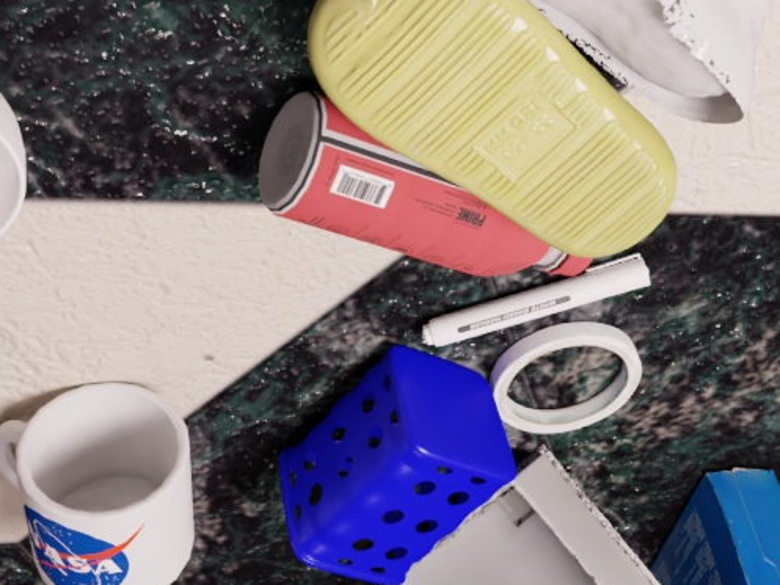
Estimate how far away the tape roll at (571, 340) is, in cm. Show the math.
Opposite edges: (488, 378), (641, 377)
Physical size across the view ≈ 9.3 cm
Apparent size = √((641 − 488)² + (378 − 377)²) = 153 px
Focal length ≈ 1440 px
Distance from the camera = focal length × physical size ÷ apparent size = 1440 × 9.3 ÷ 153 = 87.5 cm
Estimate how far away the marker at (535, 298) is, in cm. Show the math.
Opposite edges: (420, 335), (648, 268)
Physical size across the view ≈ 13.5 cm
Apparent size = √((648 − 420)² + (335 − 268)²) = 238 px
Distance from the camera = focal length × physical size ÷ apparent size = 1440 × 13.5 ÷ 238 = 81.7 cm
